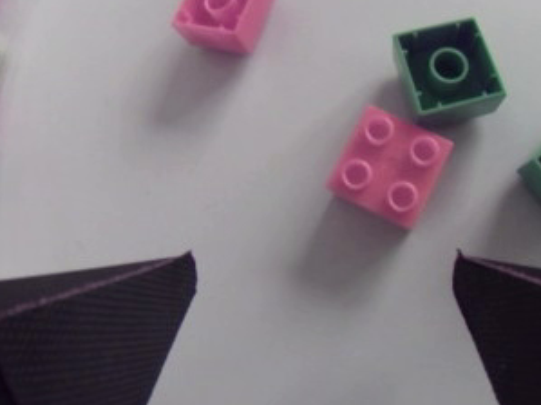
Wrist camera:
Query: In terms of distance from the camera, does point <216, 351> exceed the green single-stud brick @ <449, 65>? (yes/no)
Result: yes
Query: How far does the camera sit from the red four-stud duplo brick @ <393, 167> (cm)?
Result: 12.5 cm
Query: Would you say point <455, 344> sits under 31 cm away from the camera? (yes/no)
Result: yes
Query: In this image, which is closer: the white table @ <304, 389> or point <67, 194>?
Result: the white table @ <304, 389>
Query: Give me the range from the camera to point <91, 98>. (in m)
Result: 0.189 m
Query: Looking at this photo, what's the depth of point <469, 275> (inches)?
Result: 4.0 in
